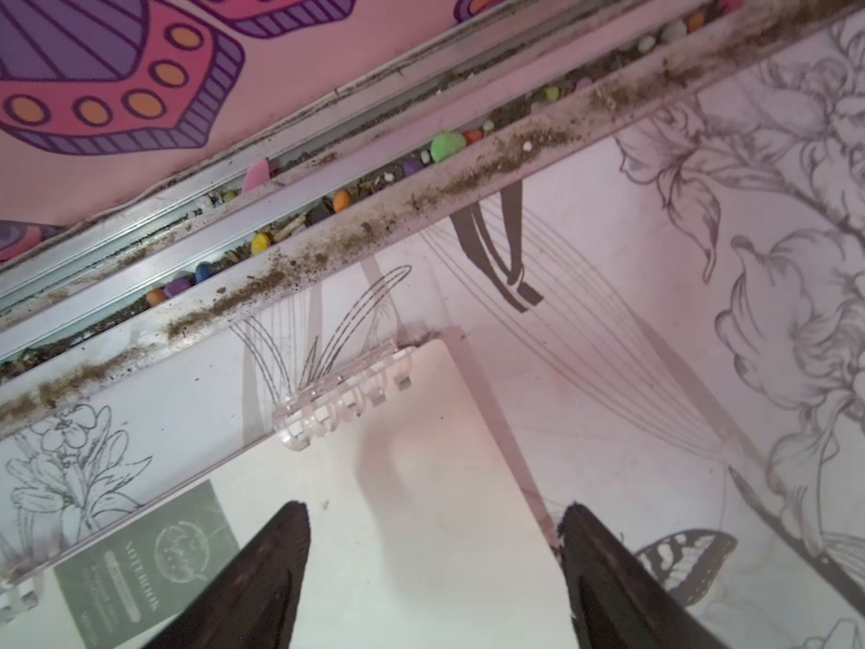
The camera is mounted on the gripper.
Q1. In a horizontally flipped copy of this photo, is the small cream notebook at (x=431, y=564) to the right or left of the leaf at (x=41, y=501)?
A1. Left

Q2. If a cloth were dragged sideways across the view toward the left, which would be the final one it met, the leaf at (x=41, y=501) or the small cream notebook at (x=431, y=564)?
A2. The leaf

